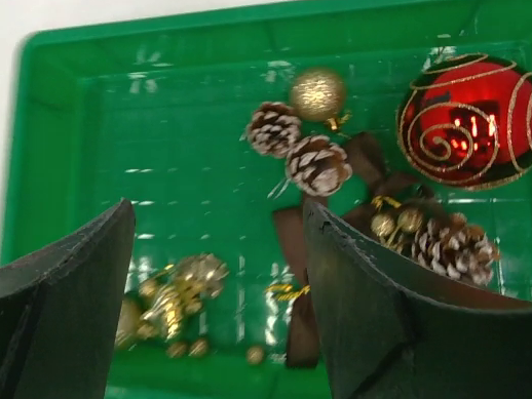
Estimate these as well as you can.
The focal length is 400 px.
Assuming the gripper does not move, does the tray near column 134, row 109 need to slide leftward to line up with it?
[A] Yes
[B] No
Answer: [B]
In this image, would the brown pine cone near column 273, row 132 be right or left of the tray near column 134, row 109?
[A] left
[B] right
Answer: [B]
